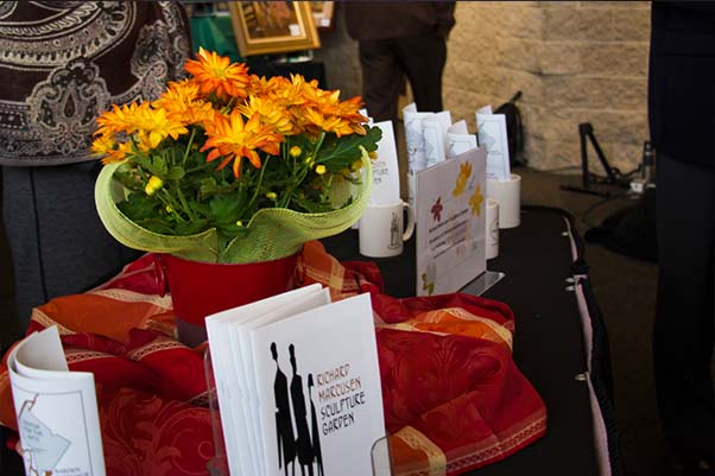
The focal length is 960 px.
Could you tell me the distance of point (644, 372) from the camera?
2.80m

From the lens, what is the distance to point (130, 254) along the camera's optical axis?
2.13m

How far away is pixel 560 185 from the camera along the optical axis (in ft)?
16.4

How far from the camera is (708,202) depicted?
2117 millimetres

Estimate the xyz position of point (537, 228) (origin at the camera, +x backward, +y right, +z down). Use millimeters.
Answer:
(-1946, 366, -19)

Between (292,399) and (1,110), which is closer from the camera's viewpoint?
(292,399)

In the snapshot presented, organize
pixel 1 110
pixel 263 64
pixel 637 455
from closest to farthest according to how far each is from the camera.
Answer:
pixel 1 110 < pixel 637 455 < pixel 263 64

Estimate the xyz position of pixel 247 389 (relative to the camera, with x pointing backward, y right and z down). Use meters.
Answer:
(-0.82, -0.09, 0.13)

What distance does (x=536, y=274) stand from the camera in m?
1.63

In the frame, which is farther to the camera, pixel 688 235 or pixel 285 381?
pixel 688 235

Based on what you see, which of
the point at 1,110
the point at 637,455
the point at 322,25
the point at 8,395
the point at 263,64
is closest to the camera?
the point at 8,395

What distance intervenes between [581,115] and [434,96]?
875mm

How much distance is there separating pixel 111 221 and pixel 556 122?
4.37 m

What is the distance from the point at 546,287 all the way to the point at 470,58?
183 inches

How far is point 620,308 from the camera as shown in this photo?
10.9ft

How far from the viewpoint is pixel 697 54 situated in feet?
6.71

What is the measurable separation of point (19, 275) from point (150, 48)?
0.58 meters

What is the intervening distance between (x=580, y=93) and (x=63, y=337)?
4.33m

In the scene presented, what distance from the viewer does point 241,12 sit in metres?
5.82

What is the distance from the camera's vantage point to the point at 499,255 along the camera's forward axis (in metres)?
1.76

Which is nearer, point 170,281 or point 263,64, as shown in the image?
point 170,281

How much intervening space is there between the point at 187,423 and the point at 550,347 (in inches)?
21.5

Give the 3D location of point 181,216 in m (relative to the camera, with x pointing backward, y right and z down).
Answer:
(-1.10, -0.20, -0.02)
